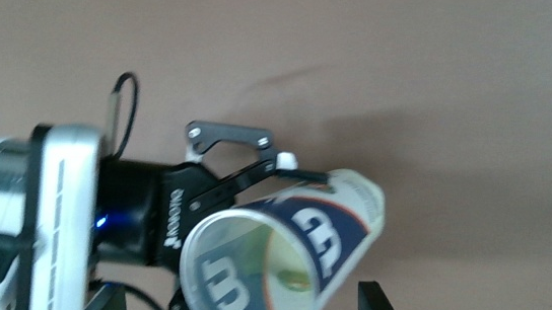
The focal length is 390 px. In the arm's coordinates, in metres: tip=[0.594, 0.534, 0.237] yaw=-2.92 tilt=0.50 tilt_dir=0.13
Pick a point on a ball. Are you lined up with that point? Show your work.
Ball: at (294, 281)
Where the gripper would land: (374, 193)
Gap right in the picture ≈ -0.011 m
Gap up in the picture ≈ -0.028 m
Picture right, in the arm's axes = (cos(yaw), sin(yaw)) = (cos(-2.92), sin(-2.92)) = (-0.976, -0.220)
Picture up, in the arm's axes = (-sin(yaw), cos(yaw)) = (0.220, -0.976)
Move = gap right × picture right + gap up × picture up = -0.011 × (-0.976, -0.220) + (-0.028) × (0.220, -0.976) = (0.005, 0.030) m
New position = tip + move = (0.594, 0.534) + (0.005, 0.030) = (0.599, 0.564) m
Length of the move = √(0.005² + 0.030²) = 0.030 m
Lined up (within 0.02 m)? 0.030 ≥ 0.02, so no
